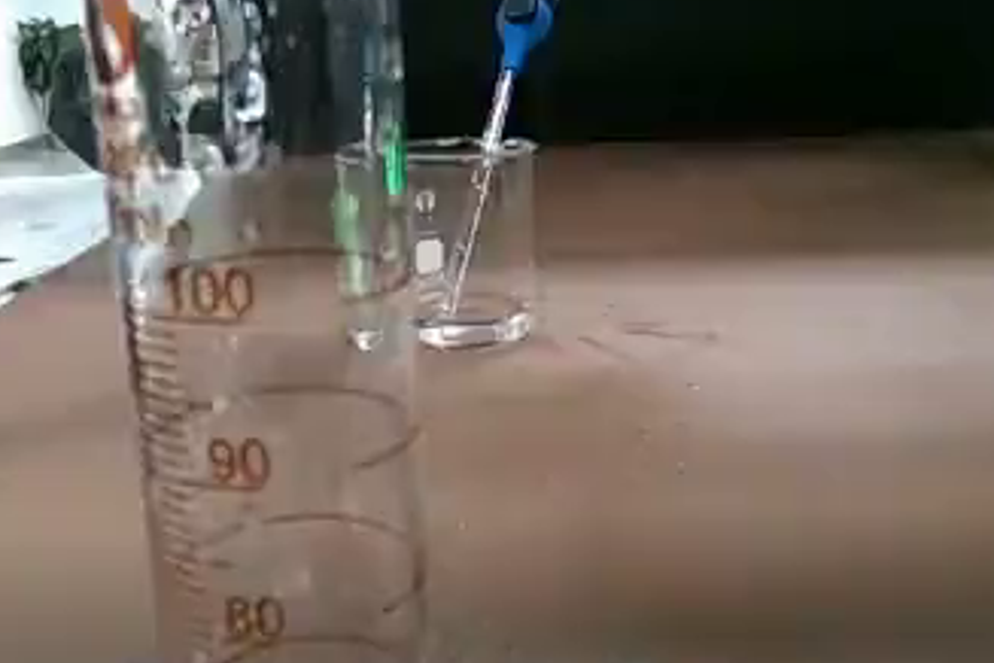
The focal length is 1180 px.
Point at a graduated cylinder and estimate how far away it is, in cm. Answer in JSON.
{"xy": [259, 348], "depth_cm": 11.8}
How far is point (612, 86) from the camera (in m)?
1.65
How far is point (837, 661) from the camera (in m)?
0.37
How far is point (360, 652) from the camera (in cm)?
12.9
